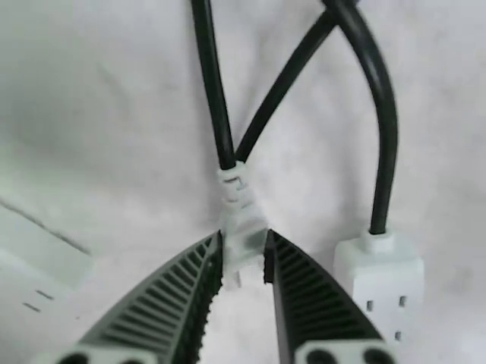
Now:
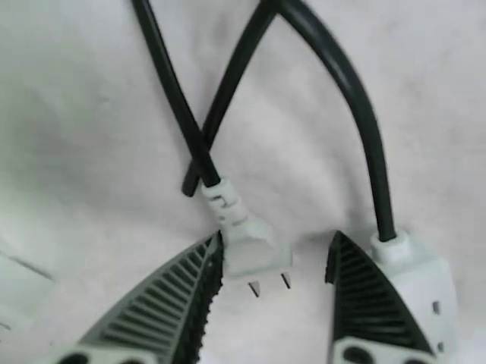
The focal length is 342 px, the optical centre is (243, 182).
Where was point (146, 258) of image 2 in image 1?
[184, 240]
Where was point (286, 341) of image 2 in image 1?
hidden
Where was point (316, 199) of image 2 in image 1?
[351, 193]
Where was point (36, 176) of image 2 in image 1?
[89, 157]
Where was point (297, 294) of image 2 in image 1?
hidden
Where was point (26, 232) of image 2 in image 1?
[72, 209]
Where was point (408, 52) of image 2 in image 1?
[453, 64]
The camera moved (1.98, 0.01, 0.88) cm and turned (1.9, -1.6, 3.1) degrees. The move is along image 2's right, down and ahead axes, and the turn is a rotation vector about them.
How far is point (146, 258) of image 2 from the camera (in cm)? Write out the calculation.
In image 1: (184, 240)
Lens distortion: small
Corrected for the turn = (184, 240) rotated by (-1.9, 1.6, -3.1) degrees = (197, 254)
Shift in x = 197 - 146 = 51 px
Pixels from centre = 197 - 243 = -46 px
Depth = (focal length × move right - pixels from centre × move ahead) / shift = (342 × 1.98 - (-46) × 0.88) / 51 = (677.16 - (-40.48)) / 51 = 717.64 / 51 = 14.1 cm
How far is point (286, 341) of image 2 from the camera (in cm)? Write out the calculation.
In image 1: hidden, so can't triangulate
Depth ≈ 16.5 cm
